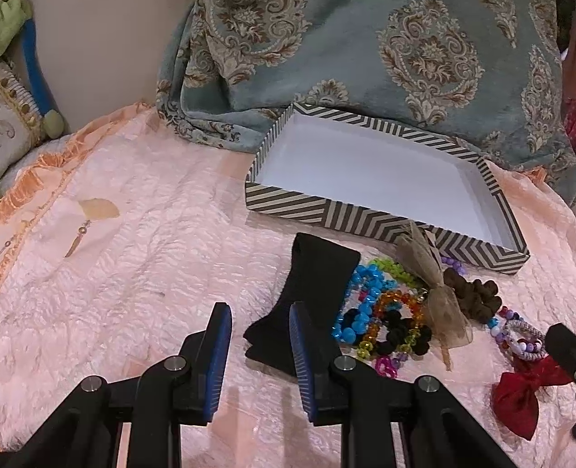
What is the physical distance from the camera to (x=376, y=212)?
0.787 feet

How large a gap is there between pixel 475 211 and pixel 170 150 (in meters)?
0.447

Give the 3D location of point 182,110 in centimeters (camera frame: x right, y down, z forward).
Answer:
(-17.2, -20.9, 40.9)

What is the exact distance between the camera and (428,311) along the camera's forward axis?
0.190 metres

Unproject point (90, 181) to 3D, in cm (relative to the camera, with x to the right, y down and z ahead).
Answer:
(-27.3, -7.6, 31.2)

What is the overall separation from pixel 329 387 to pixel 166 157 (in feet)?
1.236

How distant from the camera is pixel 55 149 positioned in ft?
1.422

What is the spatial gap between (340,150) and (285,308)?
267 mm

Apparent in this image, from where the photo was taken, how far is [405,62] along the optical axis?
1.192 ft

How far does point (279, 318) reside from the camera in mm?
178

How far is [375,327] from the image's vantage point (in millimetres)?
188

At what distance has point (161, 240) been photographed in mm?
247

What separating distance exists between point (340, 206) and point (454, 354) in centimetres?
16.5

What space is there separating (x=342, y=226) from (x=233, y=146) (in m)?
0.214

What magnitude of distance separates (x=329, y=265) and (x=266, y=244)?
0.230 ft

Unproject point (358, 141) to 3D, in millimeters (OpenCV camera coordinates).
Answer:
(108, -139, 397)

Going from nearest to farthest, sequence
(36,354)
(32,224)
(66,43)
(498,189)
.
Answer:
(36,354), (32,224), (498,189), (66,43)

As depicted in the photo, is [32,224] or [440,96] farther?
[440,96]

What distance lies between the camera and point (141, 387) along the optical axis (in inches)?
2.37

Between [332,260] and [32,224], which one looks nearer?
[332,260]

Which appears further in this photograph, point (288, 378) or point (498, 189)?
point (498, 189)

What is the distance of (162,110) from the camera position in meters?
0.396

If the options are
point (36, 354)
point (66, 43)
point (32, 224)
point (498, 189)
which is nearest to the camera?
point (36, 354)
